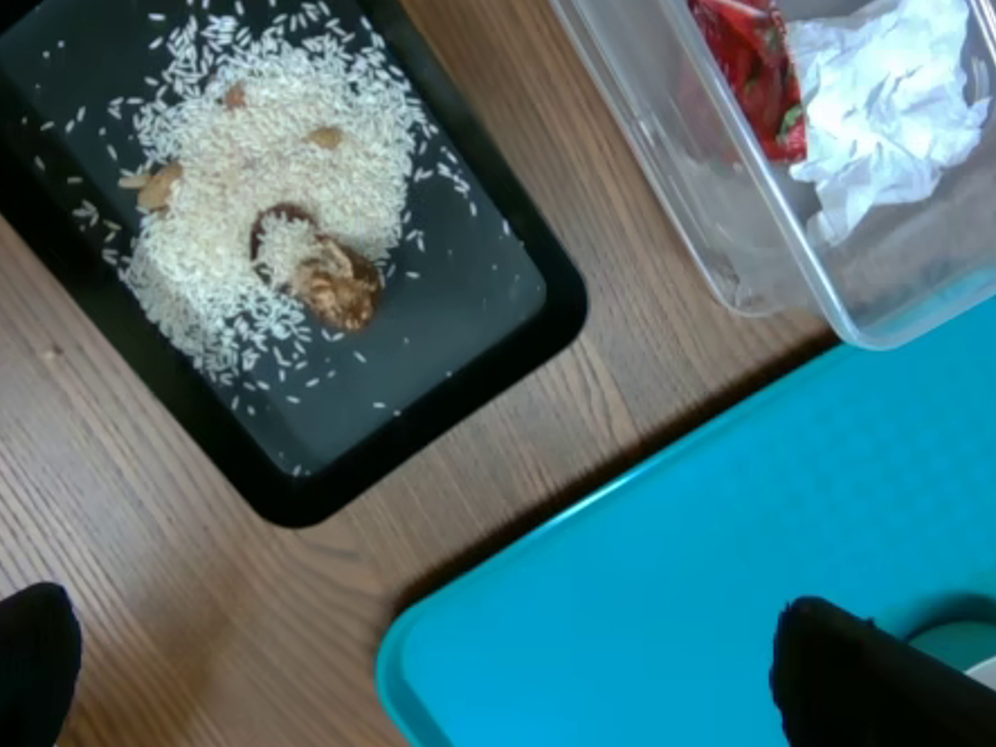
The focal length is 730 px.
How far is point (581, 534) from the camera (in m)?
0.40
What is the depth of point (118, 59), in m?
0.33
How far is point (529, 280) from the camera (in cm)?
36.3
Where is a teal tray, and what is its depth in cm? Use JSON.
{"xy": [909, 487], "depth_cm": 40.5}
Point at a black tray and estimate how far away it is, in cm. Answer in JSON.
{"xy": [19, 41], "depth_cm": 32.0}
